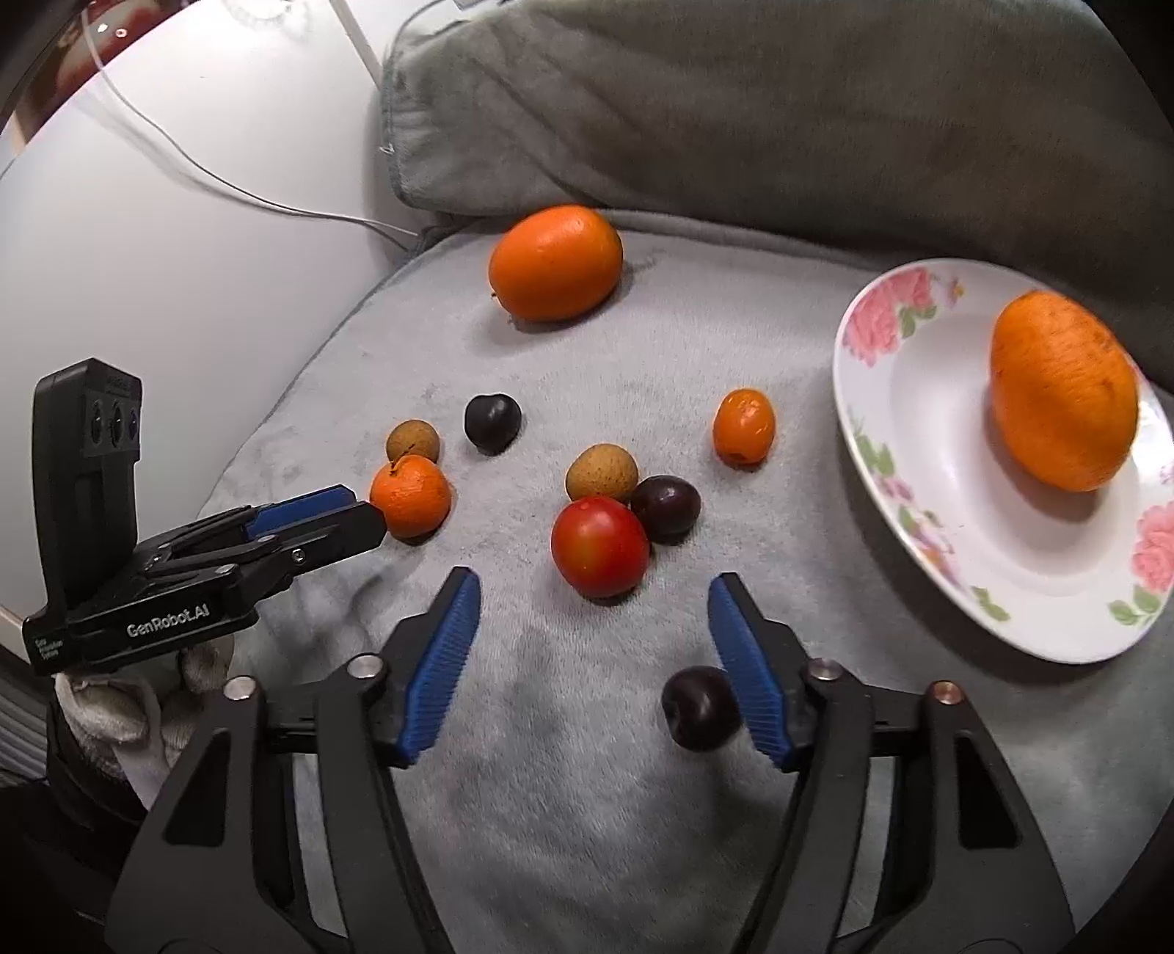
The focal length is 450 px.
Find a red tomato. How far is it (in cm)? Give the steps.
Position in the image: (596, 538)
Edges: (581, 499), (618, 594)
Size in pixels = √((618 - 581)² + (594 - 499)²) = 102 px
Physical size ≈ 3.3 cm
Distance = focal length × physical size / size in pixels = 450 × 3.3 / 102 = 14.6 cm
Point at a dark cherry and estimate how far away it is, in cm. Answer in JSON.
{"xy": [698, 704], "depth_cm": 10.6}
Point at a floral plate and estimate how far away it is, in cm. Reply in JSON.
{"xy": [960, 501], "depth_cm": 12.0}
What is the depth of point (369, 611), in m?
0.173
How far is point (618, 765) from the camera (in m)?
0.114
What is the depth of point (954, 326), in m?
0.146
